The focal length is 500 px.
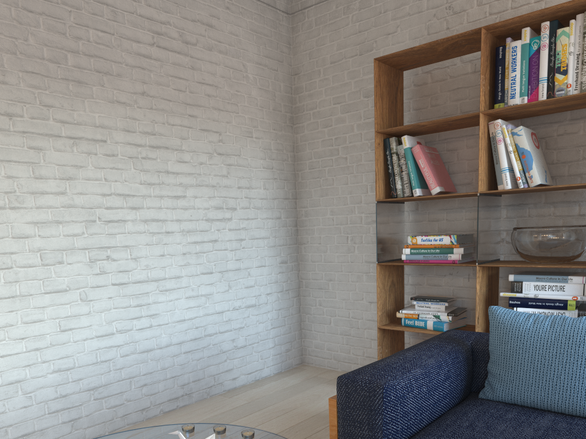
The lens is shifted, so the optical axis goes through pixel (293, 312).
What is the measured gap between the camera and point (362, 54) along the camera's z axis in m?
3.55

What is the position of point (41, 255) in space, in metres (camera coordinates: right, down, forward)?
(-1.33, -0.30, 2.63)

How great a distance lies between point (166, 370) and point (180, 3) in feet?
7.68

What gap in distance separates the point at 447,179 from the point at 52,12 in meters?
2.40

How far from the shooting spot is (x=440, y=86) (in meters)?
3.22

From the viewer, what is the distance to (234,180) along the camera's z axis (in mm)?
3603

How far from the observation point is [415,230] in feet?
11.5

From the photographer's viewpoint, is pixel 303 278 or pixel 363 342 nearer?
pixel 363 342

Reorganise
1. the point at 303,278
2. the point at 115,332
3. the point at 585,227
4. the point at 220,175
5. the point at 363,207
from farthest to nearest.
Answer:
1. the point at 303,278
2. the point at 363,207
3. the point at 220,175
4. the point at 115,332
5. the point at 585,227

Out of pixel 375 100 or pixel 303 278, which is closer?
pixel 375 100

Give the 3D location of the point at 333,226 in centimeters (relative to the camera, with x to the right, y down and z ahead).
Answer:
(32, -68, 394)

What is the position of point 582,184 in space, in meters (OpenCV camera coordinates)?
(1.41, -0.62, 2.43)

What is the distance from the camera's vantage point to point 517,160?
8.78 ft

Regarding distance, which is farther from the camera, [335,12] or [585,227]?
[335,12]

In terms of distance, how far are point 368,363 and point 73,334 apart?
7.08 feet

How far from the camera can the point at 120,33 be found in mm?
2862

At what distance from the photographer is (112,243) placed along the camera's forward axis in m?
2.93

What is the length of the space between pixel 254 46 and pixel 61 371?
2.64m

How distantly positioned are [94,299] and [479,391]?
213 cm

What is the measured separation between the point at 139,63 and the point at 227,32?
80cm

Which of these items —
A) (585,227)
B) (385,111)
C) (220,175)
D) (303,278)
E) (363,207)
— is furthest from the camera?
(303,278)

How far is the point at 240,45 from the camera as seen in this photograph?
3.54m

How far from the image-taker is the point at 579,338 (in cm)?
188
